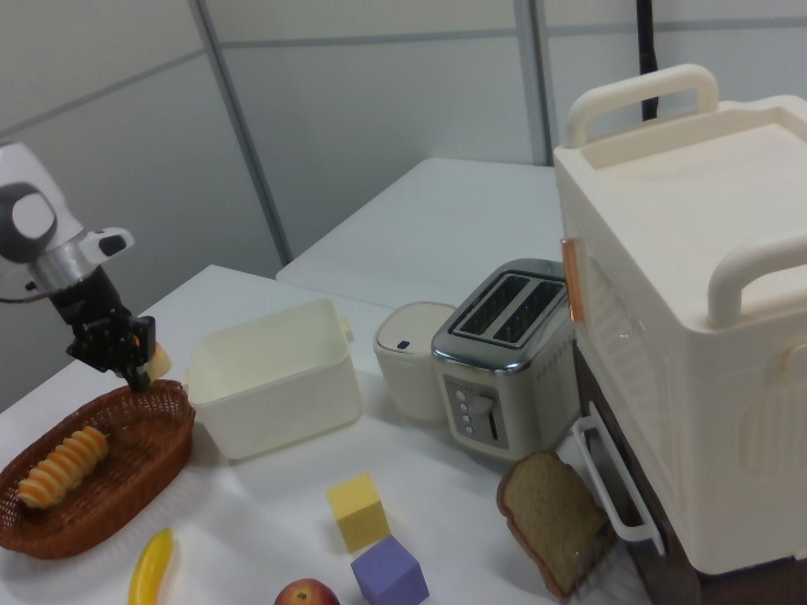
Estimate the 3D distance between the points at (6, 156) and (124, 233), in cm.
16.2
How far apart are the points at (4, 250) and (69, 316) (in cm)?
16.3
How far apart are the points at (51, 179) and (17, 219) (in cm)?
11.7
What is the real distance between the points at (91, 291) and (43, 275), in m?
0.06
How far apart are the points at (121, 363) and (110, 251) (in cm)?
16.2
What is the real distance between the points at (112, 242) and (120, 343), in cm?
13.5
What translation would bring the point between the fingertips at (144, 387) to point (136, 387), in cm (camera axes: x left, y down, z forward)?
0.8, -0.1, -0.8
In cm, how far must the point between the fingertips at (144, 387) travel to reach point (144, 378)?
2.2
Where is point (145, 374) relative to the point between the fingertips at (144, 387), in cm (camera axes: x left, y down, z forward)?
-0.7, -1.9, -1.7
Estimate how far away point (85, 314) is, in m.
0.97
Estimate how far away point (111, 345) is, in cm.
102.3
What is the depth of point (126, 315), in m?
1.01
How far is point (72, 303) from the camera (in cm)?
96.6
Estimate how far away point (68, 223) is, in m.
0.95
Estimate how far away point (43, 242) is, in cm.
87.8
